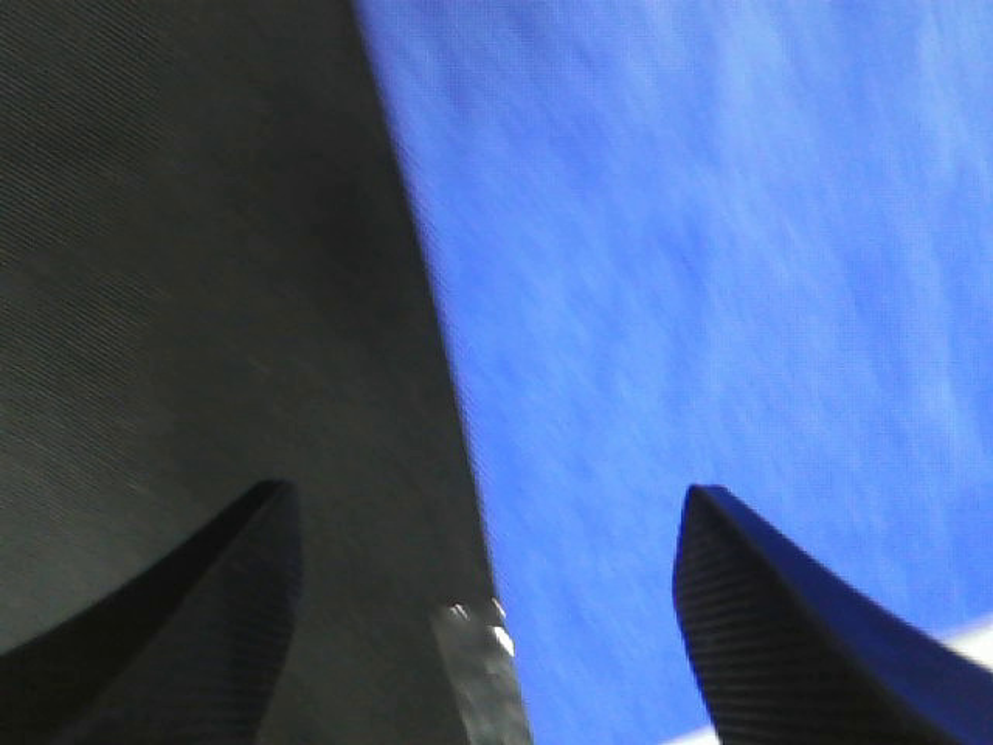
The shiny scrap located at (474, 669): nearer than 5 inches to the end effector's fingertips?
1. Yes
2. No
2.

